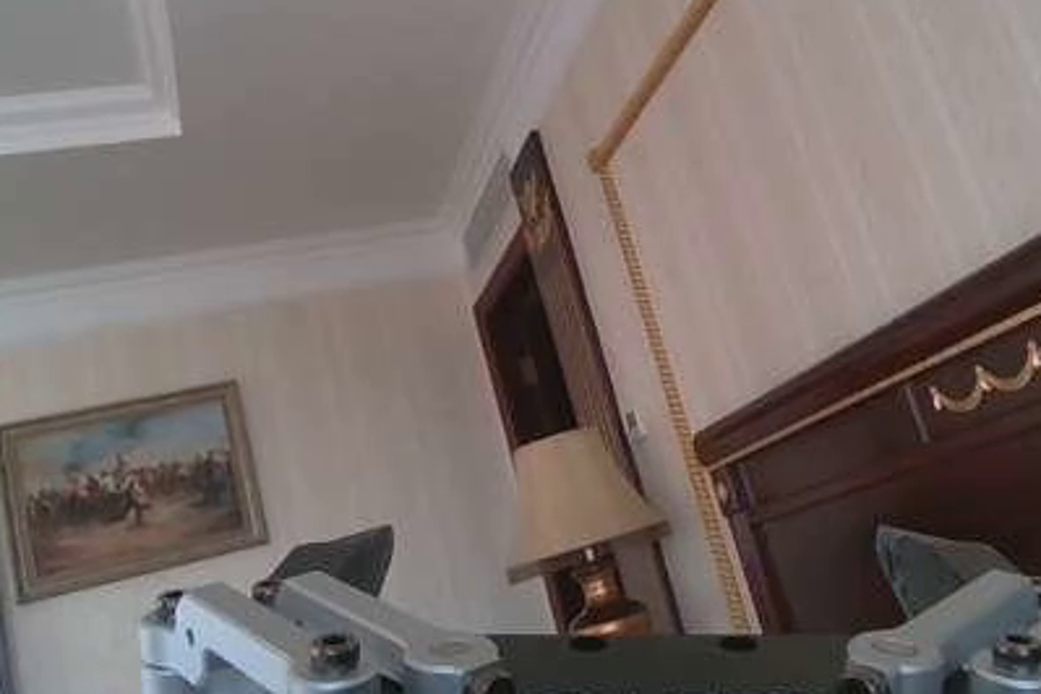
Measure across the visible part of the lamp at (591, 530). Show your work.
True size ≈ 32.9 cm
Endpoints: (517, 527), (644, 533)
Size in the image = √((644 − 517)² + (533 − 527)²) = 127 px
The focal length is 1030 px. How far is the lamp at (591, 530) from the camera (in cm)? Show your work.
Distance from the camera = focal length × true size ÷ size in the image = 1030 × 32.9 ÷ 127 = 266.8 cm
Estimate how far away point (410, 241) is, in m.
4.173
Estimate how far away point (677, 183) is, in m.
2.353
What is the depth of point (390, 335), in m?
4.037
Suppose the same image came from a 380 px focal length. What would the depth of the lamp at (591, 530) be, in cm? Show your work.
Distance from the camera = focal length × true size ÷ size in the image = 380 × 32.9 ÷ 127 = 98.4 cm
